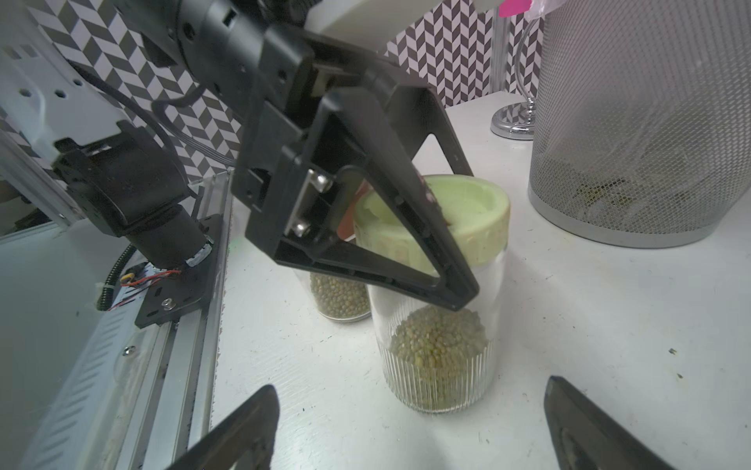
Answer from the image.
How far to go forward till I'm level with the jar near x=439, y=366?
a. 33.9 cm b. 8.3 cm c. 4.1 cm d. 16.7 cm
Answer:
c.
How should I move, left or right, to get my gripper in line with the jar near x=439, y=366?
a. left b. right
Answer:
b.
